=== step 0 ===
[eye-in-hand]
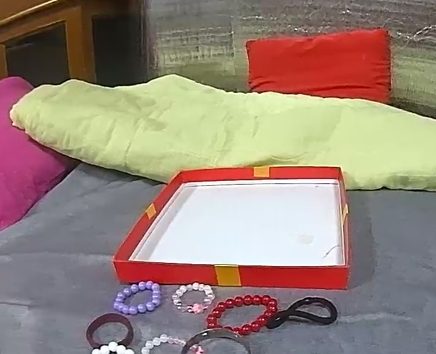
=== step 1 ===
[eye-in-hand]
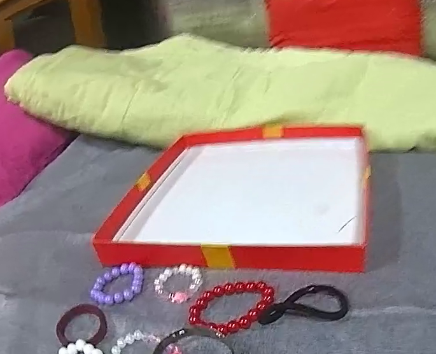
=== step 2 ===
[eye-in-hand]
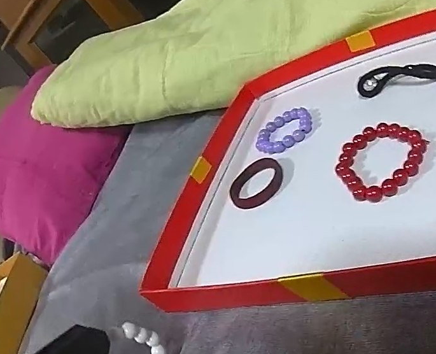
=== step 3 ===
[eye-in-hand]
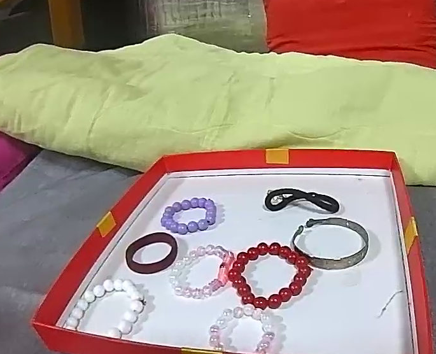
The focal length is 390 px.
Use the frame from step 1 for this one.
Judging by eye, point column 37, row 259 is 433 millimetres from the camera.
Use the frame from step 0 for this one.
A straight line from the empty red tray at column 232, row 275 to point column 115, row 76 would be 1027 millimetres long.
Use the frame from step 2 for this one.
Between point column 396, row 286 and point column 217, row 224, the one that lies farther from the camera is point column 217, row 224.
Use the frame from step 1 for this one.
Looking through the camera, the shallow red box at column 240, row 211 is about 416 millimetres away.
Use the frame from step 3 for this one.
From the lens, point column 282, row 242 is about 314 millimetres away.
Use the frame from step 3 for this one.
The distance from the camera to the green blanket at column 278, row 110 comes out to 453 millimetres.
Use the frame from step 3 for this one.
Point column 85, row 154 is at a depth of 499 millimetres.
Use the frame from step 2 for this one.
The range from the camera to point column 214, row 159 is 365 millimetres.
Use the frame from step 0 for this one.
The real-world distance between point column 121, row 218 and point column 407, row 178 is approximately 456 millimetres.
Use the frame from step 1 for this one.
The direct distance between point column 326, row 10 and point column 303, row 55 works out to 275 millimetres.
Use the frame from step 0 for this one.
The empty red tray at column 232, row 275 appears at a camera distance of 399 millimetres.
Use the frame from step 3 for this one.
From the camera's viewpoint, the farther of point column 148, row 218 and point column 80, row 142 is point column 80, row 142.
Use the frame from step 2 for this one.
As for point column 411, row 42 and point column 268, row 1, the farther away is point column 268, row 1.
